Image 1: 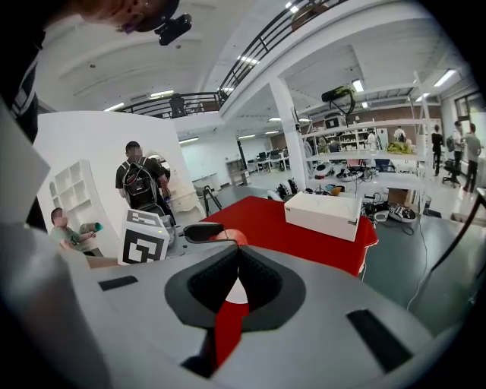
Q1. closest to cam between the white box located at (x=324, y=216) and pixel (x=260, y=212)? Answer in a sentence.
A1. Comparing how far the white box located at (x=324, y=216) and pixel (x=260, y=212) are from the camera, the nearer is the white box located at (x=324, y=216).

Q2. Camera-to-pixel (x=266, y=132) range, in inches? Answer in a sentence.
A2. The depth of pixel (x=266, y=132) is 218.6 in.

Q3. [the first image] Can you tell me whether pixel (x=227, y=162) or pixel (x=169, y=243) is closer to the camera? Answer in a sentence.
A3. Depth-wise, of pixel (x=227, y=162) and pixel (x=169, y=243), the nearer is pixel (x=169, y=243).

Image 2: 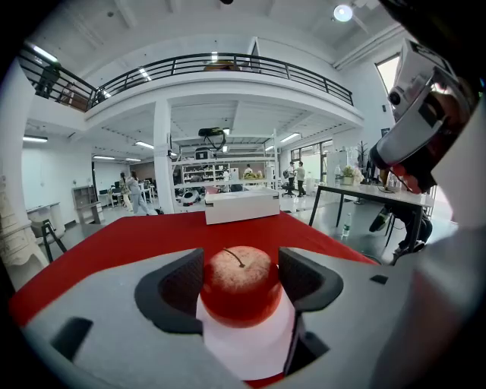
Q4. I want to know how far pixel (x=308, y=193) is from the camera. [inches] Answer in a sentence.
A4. Along the camera's viewing axis, pixel (x=308, y=193) is 200.6 in out.

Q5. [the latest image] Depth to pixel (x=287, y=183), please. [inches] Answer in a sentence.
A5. The z-distance from the camera to pixel (x=287, y=183) is 205.7 in.

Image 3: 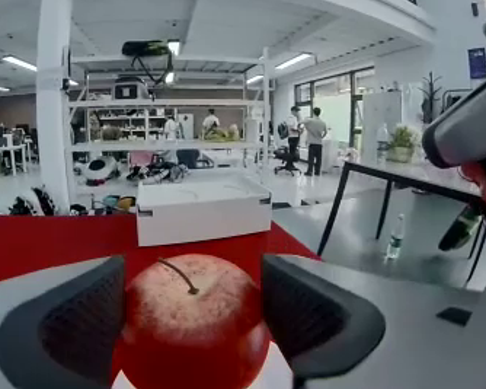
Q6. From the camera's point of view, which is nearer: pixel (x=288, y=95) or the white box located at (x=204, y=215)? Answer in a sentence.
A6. From the camera's viewpoint, the closer of pixel (x=288, y=95) and the white box located at (x=204, y=215) is the white box located at (x=204, y=215).

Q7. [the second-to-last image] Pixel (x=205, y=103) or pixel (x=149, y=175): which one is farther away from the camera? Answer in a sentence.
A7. Between pixel (x=205, y=103) and pixel (x=149, y=175), the object deeper in the scene is pixel (x=149, y=175).

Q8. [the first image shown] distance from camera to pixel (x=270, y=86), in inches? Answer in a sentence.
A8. Along the camera's viewing axis, pixel (x=270, y=86) is 67.2 in out.

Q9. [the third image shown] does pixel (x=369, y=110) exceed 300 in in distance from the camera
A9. No

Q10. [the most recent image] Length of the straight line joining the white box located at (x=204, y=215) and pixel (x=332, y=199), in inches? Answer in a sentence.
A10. From the white box located at (x=204, y=215) to pixel (x=332, y=199) it is 131.9 in.

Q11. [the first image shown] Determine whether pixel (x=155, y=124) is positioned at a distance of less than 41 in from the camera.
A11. No

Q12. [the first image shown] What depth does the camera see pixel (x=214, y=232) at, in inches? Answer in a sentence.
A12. Along the camera's viewing axis, pixel (x=214, y=232) is 10.3 in out.

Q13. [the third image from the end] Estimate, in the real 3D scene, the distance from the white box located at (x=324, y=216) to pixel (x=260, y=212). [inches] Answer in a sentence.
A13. Between the white box located at (x=324, y=216) and pixel (x=260, y=212), the distance is 12.6 in.

